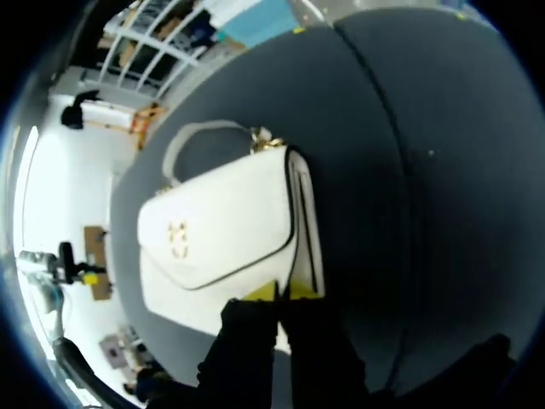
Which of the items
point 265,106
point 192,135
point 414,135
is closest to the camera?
point 414,135

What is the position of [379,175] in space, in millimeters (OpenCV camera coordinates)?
(65, -24, 106)

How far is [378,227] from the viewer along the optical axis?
0.106 metres

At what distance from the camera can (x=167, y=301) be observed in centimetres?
16.4

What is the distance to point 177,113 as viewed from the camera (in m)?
0.259

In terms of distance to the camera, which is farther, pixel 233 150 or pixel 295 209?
pixel 233 150

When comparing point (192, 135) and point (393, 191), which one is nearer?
point (393, 191)

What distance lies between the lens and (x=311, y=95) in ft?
0.433

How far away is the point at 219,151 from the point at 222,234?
0.107 metres

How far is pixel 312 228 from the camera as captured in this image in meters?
0.119

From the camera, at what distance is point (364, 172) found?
112 millimetres

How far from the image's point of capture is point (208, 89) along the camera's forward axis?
21.3 centimetres

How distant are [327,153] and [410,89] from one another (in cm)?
9.2

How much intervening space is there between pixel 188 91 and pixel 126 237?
2294 mm

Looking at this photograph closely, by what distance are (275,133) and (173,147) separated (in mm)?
198

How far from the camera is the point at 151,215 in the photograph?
173 mm

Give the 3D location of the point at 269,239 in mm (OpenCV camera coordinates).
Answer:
(-7, 16, 106)
